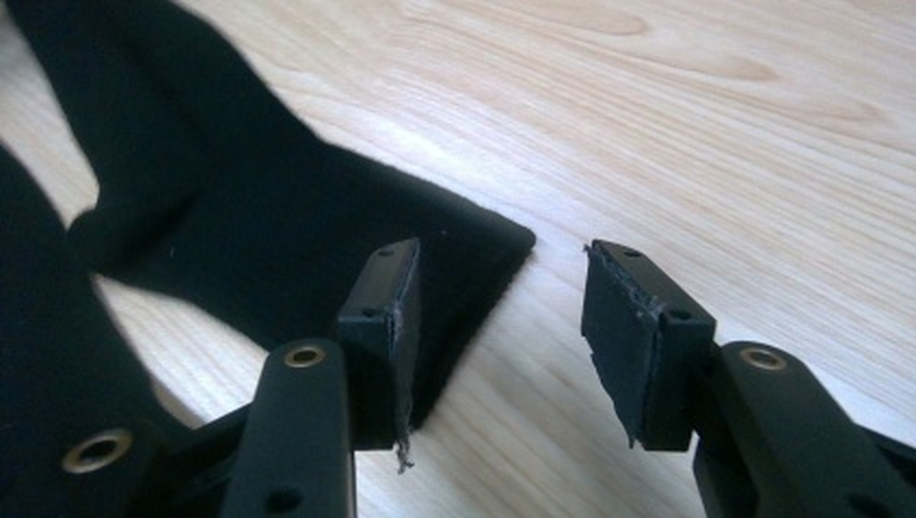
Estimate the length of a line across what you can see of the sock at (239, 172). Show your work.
Actual size ≈ 8.4 cm
Opposite edges: (165, 292), (281, 107)
Size in pixels = √((281 - 165)² + (292 - 107)²) = 218 px
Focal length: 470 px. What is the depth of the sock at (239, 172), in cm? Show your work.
Depth = focal length × actual size / size in pixels = 470 × 8.4 / 218 = 18.1 cm
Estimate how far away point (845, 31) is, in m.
0.177
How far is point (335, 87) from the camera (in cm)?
19.2
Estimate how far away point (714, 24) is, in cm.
18.5
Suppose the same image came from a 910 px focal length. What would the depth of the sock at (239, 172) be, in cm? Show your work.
Depth = focal length × actual size / size in pixels = 910 × 8.4 / 218 = 35.1 cm
